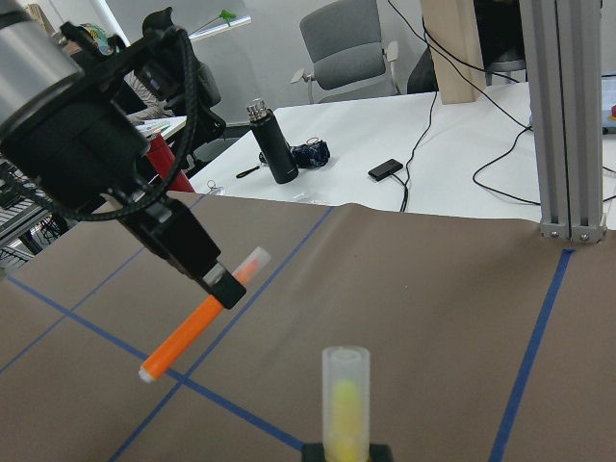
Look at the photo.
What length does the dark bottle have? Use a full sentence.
Along its longest axis, the dark bottle measures 226 mm.
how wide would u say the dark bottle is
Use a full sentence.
A gripper closing on the dark bottle needs an opening of about 66 mm.
